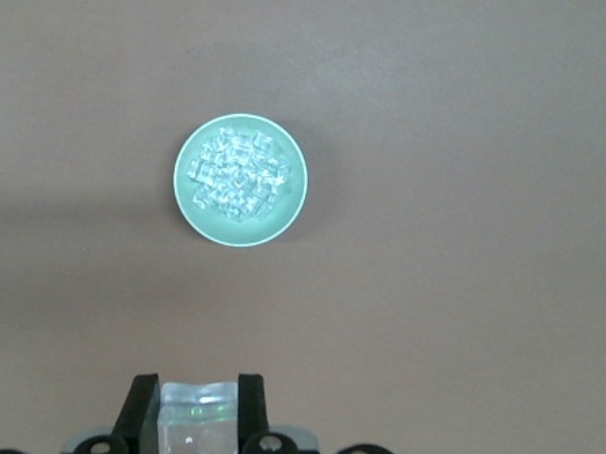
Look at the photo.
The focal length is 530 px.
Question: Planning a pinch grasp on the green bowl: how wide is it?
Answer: 14 cm

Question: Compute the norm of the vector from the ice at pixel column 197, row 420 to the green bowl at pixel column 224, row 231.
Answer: 41 cm

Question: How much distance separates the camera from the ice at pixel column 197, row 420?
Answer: 15 cm

